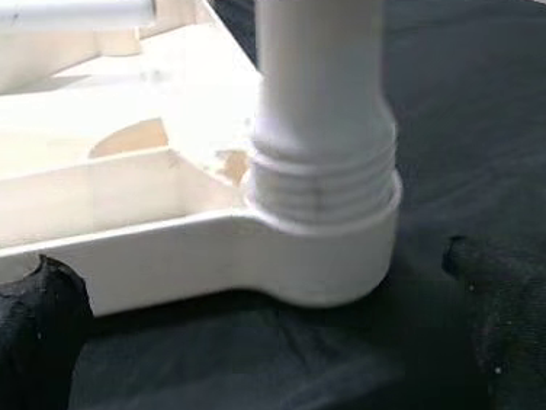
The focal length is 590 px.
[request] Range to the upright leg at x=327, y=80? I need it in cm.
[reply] Around 15.9 cm.
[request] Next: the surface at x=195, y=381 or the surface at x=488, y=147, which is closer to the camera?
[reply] The surface at x=195, y=381.
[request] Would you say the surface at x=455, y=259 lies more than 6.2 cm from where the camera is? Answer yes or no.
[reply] Yes.
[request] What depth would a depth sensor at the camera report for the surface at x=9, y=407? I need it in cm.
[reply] Around 6.9 cm.
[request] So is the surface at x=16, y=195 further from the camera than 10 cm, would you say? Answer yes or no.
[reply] Yes.
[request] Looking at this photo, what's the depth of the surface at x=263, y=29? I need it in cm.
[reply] Around 16.0 cm.
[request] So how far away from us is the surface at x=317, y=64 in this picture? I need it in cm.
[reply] Around 15.6 cm.
